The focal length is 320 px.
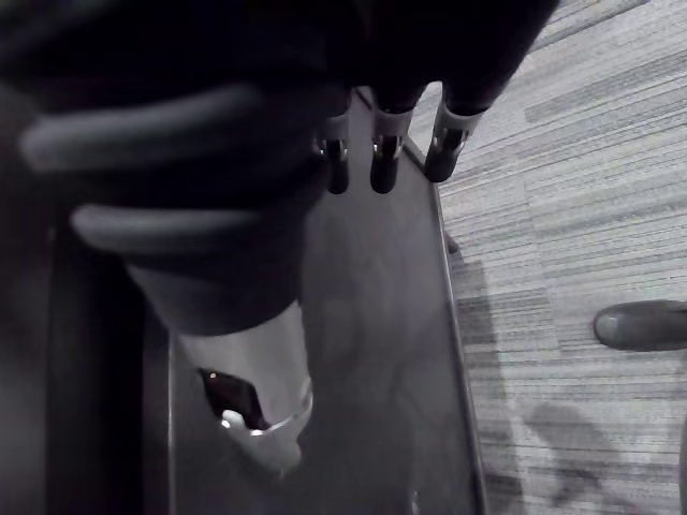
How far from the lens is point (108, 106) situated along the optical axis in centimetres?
4.1

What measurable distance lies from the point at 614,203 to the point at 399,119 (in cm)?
60.5

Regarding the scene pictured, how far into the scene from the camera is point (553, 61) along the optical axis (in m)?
0.64

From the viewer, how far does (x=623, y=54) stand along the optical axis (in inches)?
22.52

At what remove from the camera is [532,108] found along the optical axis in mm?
643

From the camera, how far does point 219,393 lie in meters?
0.07

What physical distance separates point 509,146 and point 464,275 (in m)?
0.28

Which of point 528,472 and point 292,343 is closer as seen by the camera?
point 292,343

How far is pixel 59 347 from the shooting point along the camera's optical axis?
0.239ft

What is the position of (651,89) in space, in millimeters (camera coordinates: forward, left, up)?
(539, -544, 308)

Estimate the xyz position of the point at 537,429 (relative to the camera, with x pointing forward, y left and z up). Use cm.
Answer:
(54.1, -34.2, -27.2)

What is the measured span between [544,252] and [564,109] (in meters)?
0.28

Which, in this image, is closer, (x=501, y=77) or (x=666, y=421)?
(x=501, y=77)

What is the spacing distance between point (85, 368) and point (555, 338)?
0.65 m

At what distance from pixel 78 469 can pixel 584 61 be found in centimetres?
87.6

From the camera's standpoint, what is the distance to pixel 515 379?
0.57m

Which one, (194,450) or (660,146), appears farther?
(660,146)

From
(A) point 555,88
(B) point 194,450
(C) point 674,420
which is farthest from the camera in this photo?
(A) point 555,88

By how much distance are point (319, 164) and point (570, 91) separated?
779 millimetres

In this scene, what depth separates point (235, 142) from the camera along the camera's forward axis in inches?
1.84

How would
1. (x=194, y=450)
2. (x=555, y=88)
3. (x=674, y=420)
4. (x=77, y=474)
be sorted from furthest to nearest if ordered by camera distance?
(x=555, y=88)
(x=674, y=420)
(x=194, y=450)
(x=77, y=474)

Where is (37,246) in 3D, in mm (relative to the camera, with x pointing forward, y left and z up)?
(77, 72, 5)

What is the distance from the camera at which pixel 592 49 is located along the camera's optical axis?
0.60 m
